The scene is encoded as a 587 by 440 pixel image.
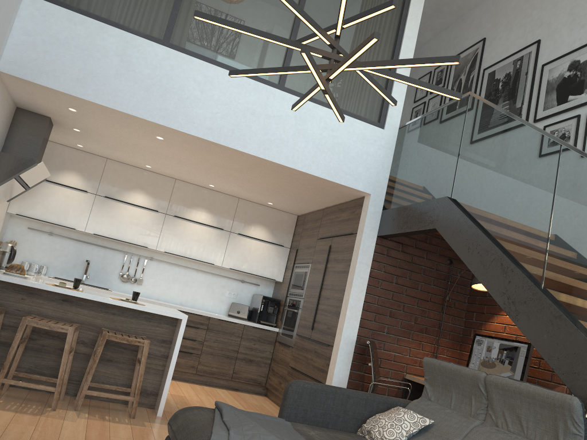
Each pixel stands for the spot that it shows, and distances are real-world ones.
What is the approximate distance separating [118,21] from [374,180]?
9.15 ft

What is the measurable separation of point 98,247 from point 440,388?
4640 mm

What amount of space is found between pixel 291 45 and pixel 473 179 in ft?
7.74

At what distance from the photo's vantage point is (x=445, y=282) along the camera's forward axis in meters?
5.32

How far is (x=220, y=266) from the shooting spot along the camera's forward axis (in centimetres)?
662

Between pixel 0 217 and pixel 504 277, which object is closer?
pixel 504 277

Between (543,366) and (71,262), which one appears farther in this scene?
(71,262)

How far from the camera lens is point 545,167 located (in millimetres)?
3307

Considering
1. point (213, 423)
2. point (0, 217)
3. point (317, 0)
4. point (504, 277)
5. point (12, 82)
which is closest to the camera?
point (213, 423)

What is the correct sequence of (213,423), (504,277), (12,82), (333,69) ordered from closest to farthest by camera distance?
(333,69)
(213,423)
(504,277)
(12,82)

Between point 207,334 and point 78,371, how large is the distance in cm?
211

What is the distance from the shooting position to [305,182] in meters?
5.25

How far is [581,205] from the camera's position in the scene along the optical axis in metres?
2.96

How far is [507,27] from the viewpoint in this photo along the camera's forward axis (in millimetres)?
6078

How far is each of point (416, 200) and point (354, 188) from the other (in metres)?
0.66

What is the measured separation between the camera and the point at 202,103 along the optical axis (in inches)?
181

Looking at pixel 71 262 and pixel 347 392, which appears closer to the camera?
pixel 347 392

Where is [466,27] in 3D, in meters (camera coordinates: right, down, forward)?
(2.36, -2.62, 6.94)

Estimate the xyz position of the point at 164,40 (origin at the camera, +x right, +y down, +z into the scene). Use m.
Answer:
(-1.16, -1.61, 4.56)

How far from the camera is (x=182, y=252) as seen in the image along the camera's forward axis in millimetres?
6468

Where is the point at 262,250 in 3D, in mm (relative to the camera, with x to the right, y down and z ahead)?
(-412, 405, 6835)

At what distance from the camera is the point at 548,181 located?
3244 mm

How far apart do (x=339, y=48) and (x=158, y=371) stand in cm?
338
